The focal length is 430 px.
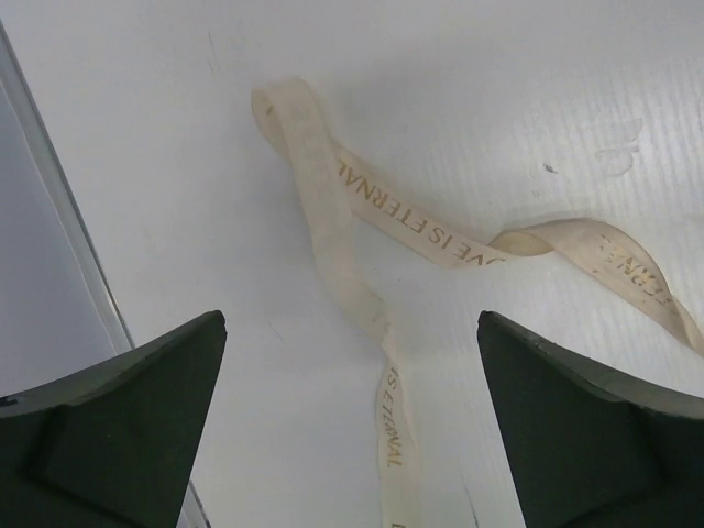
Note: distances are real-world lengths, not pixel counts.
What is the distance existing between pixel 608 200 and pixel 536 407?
5.79 inches

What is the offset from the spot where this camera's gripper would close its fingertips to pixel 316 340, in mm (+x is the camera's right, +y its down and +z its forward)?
(-21, 26, 119)

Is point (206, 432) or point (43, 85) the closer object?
point (43, 85)

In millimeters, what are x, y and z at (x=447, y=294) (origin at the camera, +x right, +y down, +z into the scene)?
(52, 13, 239)

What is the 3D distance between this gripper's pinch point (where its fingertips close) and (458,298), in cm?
10.6

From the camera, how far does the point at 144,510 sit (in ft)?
0.307

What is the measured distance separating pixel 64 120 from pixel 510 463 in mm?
312

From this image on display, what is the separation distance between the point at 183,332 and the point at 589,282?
195 mm

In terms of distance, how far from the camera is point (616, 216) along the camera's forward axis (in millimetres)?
206

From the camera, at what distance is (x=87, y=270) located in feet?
0.994

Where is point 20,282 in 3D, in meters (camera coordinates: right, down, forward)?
(-0.240, 0.008, 0.306)

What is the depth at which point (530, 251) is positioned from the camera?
0.723 feet

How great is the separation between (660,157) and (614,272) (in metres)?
0.057

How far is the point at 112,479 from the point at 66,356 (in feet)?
0.992

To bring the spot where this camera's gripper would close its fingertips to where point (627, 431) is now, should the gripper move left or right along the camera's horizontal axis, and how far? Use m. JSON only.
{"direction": "right", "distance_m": 0.045}

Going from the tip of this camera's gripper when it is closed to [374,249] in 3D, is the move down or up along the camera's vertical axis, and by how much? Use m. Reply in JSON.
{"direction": "up", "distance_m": 0.029}

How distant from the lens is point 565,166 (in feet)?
0.677

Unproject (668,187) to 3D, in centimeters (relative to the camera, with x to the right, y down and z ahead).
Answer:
(14.7, -3.9, 19.7)

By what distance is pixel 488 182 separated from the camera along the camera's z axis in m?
0.217

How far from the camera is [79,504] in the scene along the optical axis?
2.88 inches

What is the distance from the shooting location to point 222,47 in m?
0.231

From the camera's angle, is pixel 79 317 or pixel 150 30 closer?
pixel 150 30

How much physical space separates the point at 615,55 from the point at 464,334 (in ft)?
0.500

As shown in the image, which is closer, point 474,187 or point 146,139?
point 474,187

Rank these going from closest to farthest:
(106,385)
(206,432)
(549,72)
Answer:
(106,385) < (549,72) < (206,432)

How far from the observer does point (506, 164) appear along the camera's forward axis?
213 mm

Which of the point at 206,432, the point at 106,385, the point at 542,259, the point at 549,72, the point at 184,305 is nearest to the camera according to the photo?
the point at 106,385
